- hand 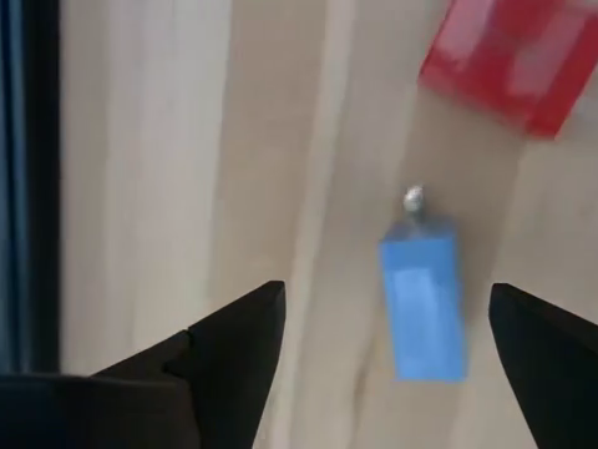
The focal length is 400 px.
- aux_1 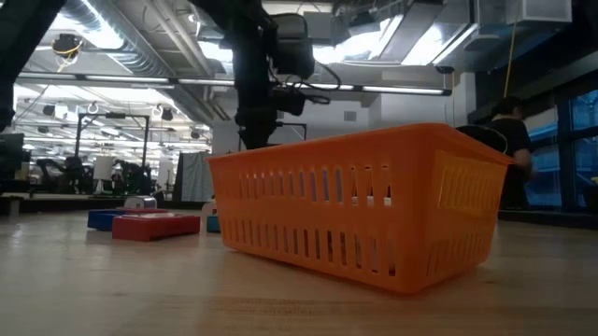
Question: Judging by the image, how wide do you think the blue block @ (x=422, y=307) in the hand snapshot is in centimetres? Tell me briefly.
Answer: Around 2.9 cm across.

